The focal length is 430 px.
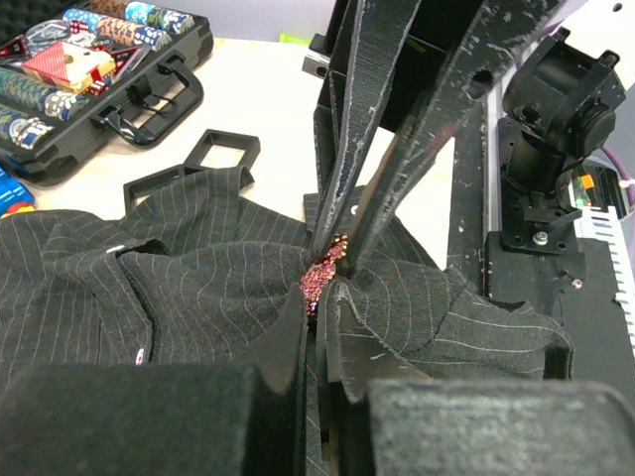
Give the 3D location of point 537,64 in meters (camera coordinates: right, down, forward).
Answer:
(0.187, -0.147, 0.360)

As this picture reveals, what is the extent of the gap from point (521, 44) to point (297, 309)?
10.5cm

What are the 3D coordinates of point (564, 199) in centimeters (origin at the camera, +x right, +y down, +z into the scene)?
(25.4, -3.9, 43.7)

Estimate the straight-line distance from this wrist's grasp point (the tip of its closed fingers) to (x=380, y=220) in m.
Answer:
0.033

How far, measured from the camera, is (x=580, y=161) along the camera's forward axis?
1.298 feet

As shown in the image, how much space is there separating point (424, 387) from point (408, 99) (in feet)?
0.535

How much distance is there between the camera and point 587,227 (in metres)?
0.425

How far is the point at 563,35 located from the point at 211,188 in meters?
0.346

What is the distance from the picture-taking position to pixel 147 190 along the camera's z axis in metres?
0.483

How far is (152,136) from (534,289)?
456mm

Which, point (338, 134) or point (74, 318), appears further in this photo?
point (74, 318)

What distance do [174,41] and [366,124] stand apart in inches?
21.19

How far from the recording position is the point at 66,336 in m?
0.340

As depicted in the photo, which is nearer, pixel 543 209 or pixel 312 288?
pixel 312 288

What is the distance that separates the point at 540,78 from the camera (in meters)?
0.358

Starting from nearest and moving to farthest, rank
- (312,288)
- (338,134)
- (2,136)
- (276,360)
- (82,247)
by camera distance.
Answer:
1. (276,360)
2. (312,288)
3. (338,134)
4. (82,247)
5. (2,136)

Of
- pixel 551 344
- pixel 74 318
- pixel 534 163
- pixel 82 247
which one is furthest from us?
pixel 534 163

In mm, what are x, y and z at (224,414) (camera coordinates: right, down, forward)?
(-7, 13, 32)

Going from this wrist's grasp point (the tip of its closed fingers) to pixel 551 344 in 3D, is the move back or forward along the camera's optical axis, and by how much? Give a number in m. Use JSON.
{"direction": "forward", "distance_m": 0.060}

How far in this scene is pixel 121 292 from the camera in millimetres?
342

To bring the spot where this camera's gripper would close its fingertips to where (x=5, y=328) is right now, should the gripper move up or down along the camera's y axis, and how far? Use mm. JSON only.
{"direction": "down", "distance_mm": 51}

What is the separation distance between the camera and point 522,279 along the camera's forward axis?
39.5 centimetres

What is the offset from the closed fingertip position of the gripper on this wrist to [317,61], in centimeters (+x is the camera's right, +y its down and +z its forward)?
(-0.2, -9.9, 4.3)

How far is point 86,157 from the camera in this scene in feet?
1.693

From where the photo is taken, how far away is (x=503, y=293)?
38.9 centimetres

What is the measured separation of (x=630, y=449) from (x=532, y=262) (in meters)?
0.417
